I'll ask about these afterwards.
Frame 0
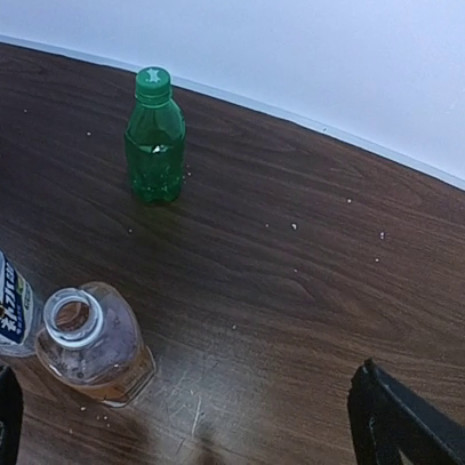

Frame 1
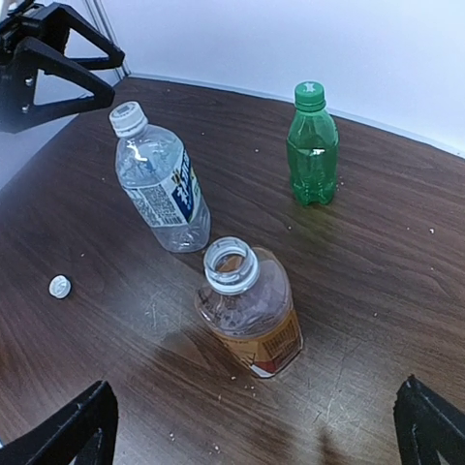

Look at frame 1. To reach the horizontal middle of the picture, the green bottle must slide left.
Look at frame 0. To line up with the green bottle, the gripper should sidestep left.
